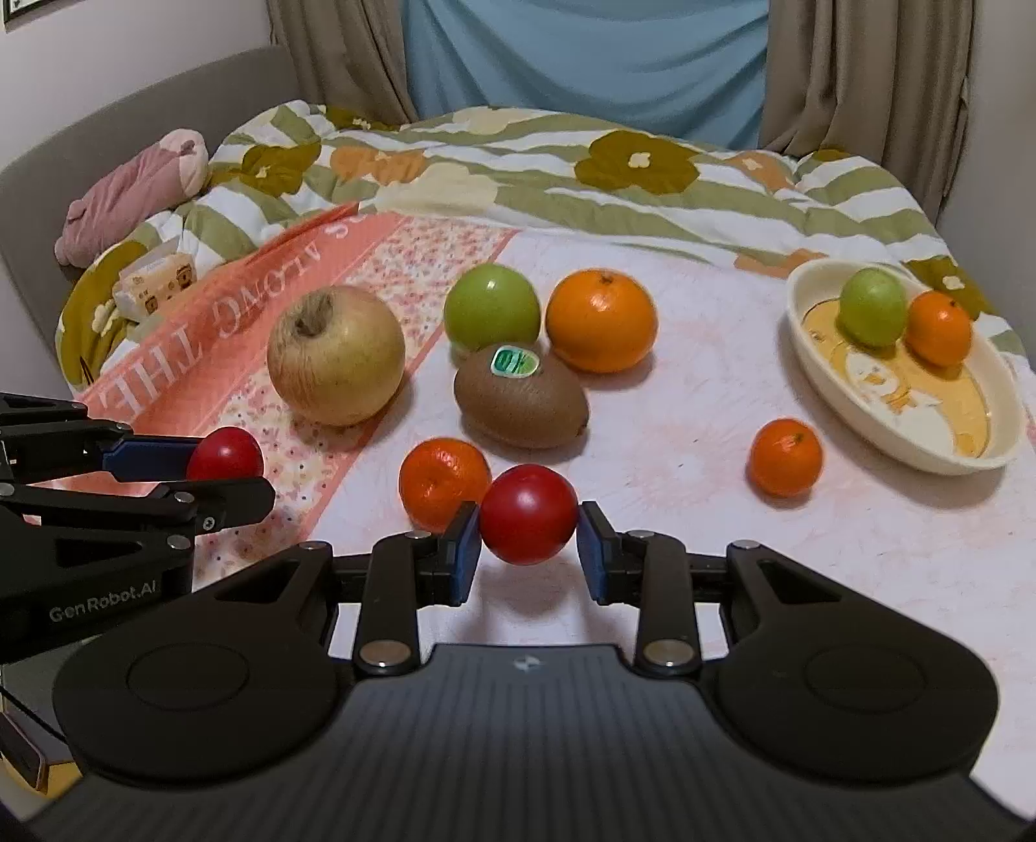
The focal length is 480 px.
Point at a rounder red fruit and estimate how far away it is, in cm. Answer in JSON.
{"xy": [530, 507], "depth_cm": 13.1}
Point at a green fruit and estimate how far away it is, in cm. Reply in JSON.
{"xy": [491, 305], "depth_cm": 24.5}
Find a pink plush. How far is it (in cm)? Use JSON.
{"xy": [163, 177], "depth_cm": 70.1}
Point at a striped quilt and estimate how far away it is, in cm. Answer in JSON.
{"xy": [753, 212], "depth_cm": 73.2}
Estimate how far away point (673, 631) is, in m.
0.062
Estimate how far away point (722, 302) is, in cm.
31.1
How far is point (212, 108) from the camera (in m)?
0.934
